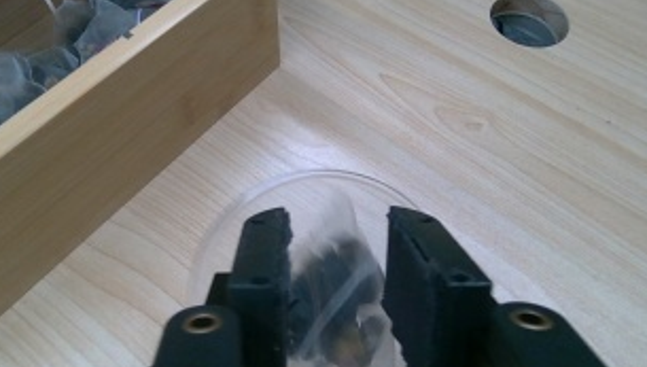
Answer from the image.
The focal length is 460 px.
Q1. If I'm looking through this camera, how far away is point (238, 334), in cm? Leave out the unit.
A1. 6.6

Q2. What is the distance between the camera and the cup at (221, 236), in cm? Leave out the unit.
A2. 22.1

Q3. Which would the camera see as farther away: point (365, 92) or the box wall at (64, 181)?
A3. point (365, 92)

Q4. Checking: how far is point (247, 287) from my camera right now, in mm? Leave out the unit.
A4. 73

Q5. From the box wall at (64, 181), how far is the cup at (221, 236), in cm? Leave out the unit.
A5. 7.3

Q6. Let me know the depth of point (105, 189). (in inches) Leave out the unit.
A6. 8.5

